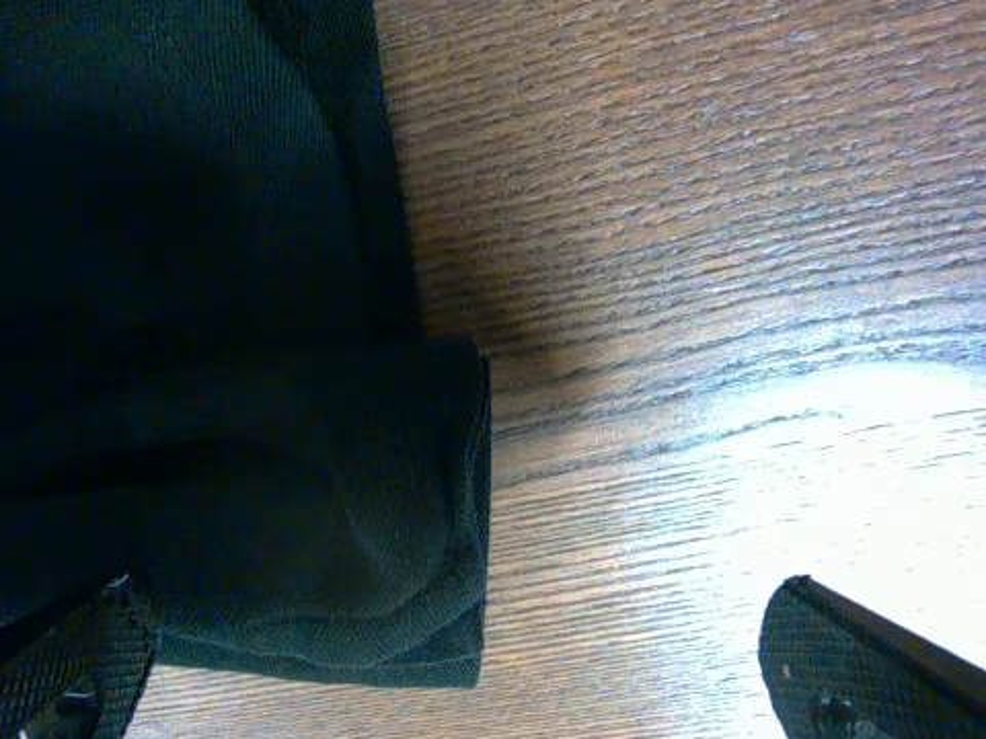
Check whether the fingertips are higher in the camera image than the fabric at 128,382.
no
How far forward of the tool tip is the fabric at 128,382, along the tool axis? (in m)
around 0.048 m
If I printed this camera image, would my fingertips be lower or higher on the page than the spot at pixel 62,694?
higher
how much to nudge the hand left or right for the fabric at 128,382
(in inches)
left: 2.6 in
